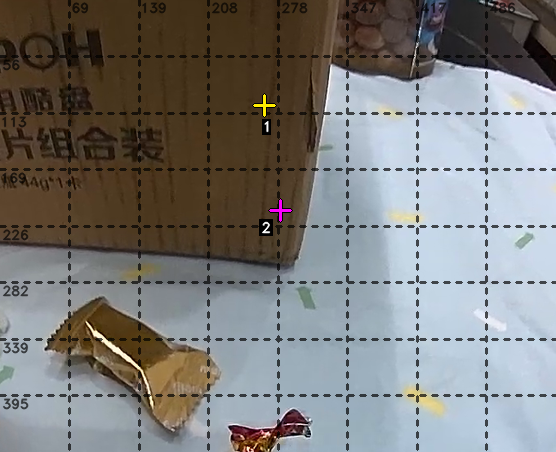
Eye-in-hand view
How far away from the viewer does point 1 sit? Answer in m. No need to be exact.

0.14

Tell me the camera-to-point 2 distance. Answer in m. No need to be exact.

0.17

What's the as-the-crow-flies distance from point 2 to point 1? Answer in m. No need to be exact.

0.04

